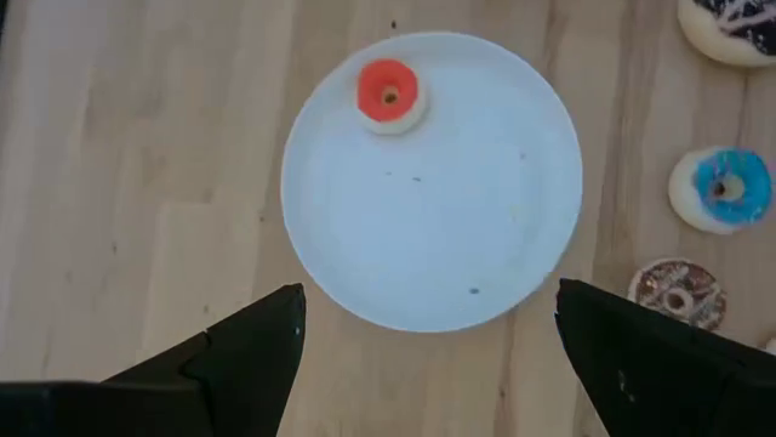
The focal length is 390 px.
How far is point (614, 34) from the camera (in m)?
0.273
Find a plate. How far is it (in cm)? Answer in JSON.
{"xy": [431, 182], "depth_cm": 28.0}
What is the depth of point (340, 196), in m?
0.294
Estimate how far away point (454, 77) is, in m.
0.278
